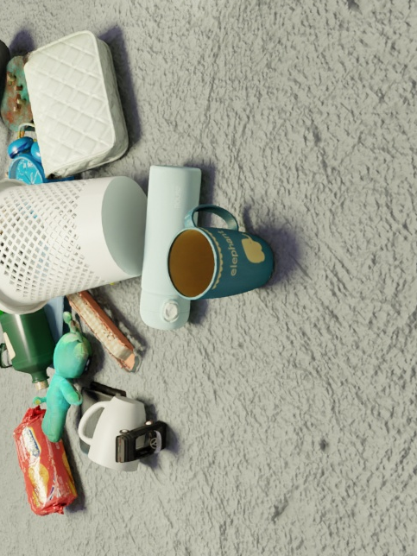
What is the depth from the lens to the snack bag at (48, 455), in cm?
127.6
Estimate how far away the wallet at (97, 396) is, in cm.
118.2
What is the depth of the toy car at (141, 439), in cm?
105.3
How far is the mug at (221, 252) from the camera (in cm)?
91.2
